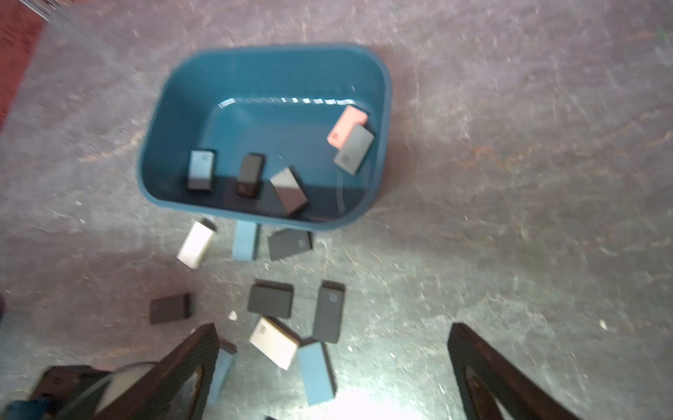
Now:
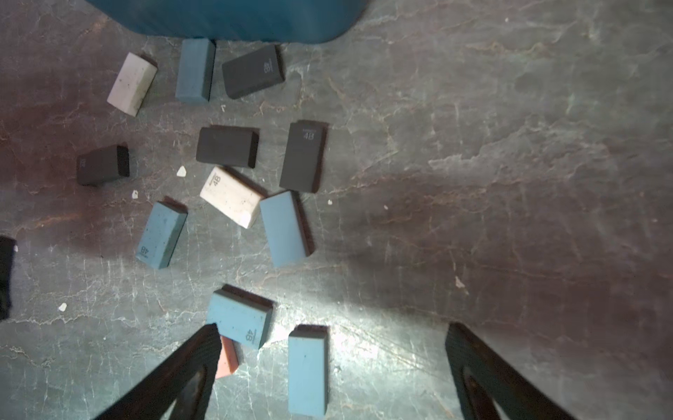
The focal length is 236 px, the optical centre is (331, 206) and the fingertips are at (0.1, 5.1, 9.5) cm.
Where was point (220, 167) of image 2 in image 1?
[265, 318]
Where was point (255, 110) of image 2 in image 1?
[290, 270]
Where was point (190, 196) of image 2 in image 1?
[240, 337]
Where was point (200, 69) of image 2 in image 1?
[251, 240]
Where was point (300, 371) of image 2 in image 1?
out of view
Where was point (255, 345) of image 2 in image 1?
out of view
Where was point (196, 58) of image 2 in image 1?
[247, 233]
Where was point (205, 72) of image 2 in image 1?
[254, 242]
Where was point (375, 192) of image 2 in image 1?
[383, 342]
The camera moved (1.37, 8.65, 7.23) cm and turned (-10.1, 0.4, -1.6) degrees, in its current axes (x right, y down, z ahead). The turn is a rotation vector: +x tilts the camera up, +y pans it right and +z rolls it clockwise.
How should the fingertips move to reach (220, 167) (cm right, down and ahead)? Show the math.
Same point in image 1: (265, 318)
Lens distortion: small, but non-square pixels can throw off triangulation
Depth by eye ≈ 17.9 cm
Right of the camera ≈ -8.4 cm
Down from the camera ≈ -2.7 cm
From the fingertips = (right, down, depth) − fingertips = (-8.4, -2.7, 17.9) − (0.1, 5.1, 9.5) = (-8.5, -7.8, 8.4) cm
Would closing now pinch that exact spot? no
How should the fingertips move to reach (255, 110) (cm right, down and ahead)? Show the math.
Same point in image 1: (290, 270)
Lens distortion: small, but non-square pixels can throw off triangulation
Depth by eye ≈ 18.4 cm
Right of the camera ≈ -6.0 cm
Down from the camera ≈ -7.0 cm
From the fingertips = (right, down, depth) − fingertips = (-6.0, -7.0, 18.4) − (0.1, 5.1, 9.5) = (-6.1, -12.1, 8.9) cm
Would closing now pinch that exact spot? no
